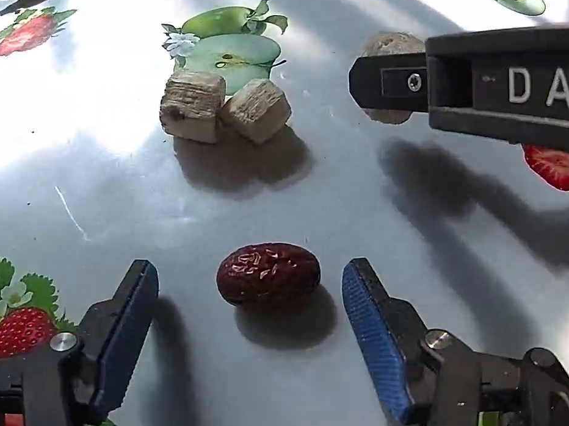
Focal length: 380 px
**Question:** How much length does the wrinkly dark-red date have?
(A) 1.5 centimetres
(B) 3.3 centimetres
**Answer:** B

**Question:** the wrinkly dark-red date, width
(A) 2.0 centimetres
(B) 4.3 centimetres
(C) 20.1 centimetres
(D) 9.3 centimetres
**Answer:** A

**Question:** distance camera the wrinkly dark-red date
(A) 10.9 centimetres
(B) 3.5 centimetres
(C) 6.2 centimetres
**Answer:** A

